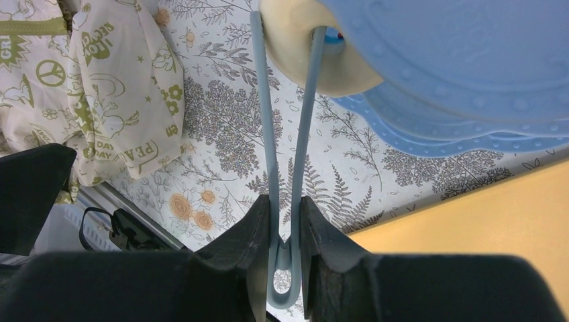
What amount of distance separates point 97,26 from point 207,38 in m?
0.104

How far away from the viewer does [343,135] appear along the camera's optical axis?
0.287 meters

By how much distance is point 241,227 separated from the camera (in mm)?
97

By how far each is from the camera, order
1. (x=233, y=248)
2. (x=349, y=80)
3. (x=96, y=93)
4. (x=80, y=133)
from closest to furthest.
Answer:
1. (x=233, y=248)
2. (x=349, y=80)
3. (x=96, y=93)
4. (x=80, y=133)

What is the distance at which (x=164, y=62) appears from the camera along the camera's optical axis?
32.0 centimetres

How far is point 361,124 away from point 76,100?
335 mm

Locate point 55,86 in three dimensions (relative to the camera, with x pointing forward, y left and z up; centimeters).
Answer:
(35.1, 28.4, 9.5)

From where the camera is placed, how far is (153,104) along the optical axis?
0.320 meters

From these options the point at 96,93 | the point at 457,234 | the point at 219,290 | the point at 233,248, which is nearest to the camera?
the point at 219,290

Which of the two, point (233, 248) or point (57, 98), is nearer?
point (233, 248)

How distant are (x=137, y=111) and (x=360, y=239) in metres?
0.270

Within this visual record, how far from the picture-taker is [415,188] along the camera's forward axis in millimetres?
274

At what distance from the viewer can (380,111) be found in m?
0.253

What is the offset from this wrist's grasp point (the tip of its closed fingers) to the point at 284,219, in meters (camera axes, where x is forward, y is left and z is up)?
(0.192, 0.003, -0.047)

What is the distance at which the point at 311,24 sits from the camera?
118mm

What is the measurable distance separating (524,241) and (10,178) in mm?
366

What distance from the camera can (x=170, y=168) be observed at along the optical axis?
0.393 m

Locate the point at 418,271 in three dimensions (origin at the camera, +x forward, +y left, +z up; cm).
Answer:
(3.2, -1.4, -1.2)

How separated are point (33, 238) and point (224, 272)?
197 mm

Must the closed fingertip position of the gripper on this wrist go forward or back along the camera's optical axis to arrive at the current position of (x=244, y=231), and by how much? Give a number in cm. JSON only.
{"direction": "back", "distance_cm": 5.7}

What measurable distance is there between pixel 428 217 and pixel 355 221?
0.071 metres

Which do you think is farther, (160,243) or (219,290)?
(160,243)

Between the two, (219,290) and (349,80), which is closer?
(219,290)

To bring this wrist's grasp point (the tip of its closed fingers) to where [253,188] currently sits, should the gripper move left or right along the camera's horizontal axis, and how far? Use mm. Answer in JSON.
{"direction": "left", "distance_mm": 39}

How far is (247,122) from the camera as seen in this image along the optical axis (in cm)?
32.6

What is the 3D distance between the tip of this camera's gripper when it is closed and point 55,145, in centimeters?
12.7

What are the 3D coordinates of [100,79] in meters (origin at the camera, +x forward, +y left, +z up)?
(0.280, 0.182, 0.083)
